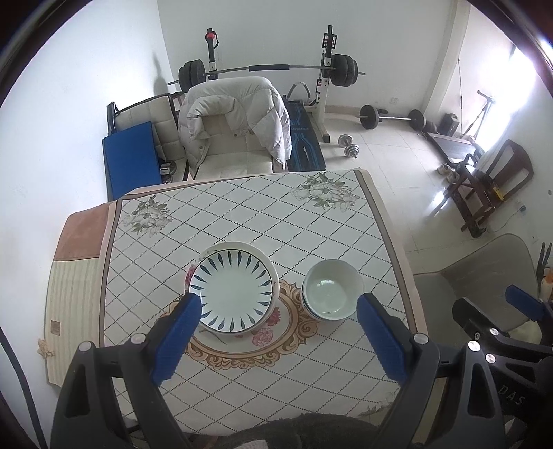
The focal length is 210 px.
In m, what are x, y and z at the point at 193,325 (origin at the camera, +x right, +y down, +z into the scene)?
(-0.045, 0.048, 0.100)

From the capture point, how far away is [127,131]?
80.3cm

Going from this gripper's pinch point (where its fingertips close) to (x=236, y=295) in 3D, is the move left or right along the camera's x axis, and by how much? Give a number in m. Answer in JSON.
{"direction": "left", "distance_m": 0.087}

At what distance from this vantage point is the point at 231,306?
415mm

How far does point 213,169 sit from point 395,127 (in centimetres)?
225.5

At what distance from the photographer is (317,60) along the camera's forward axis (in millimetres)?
1500

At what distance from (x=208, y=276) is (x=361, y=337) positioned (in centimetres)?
36.1

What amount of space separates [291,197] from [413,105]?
8.783 ft

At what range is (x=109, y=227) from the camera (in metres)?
0.531

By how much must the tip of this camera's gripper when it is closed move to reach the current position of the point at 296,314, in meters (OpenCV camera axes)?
(0.040, 0.134, 0.299)

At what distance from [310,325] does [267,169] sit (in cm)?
81.8

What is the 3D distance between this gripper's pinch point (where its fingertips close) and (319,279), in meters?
0.307

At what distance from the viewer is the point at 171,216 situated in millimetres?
549

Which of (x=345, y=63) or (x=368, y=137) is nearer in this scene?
(x=345, y=63)

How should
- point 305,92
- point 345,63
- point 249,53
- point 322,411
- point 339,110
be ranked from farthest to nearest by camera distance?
1. point 339,110
2. point 305,92
3. point 249,53
4. point 345,63
5. point 322,411

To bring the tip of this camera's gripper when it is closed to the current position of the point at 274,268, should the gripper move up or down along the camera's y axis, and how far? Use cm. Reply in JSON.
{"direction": "down", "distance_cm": 3.3}

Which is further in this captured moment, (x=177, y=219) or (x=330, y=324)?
(x=177, y=219)

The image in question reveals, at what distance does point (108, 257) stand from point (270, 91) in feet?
3.081

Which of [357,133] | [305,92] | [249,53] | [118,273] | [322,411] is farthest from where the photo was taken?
[357,133]

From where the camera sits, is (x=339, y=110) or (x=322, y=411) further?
(x=339, y=110)

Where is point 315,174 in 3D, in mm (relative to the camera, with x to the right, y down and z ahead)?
(114, -186, 621)

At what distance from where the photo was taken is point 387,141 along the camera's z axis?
6.152 ft

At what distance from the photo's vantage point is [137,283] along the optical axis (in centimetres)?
45.3

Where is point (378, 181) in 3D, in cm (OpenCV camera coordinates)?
(83.1, -44.1, 157.1)

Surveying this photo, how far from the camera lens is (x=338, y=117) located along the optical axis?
205.8 cm

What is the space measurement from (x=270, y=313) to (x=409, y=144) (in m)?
2.421

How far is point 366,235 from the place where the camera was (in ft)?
1.708
